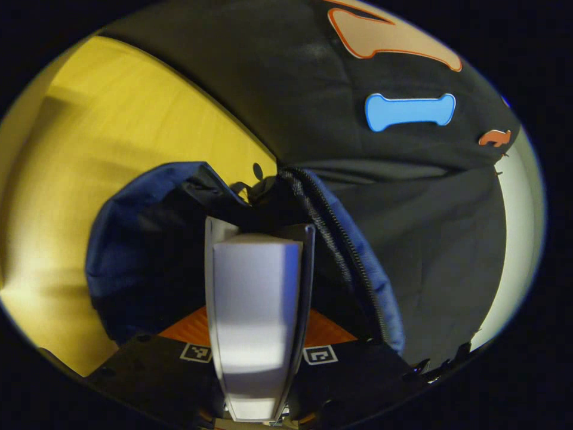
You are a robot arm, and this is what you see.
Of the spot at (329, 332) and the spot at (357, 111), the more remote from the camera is the spot at (357, 111).
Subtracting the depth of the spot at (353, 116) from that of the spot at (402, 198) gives 18 centimetres.
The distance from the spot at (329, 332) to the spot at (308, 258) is 5 centimetres.
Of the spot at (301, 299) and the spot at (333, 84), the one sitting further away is the spot at (333, 84).
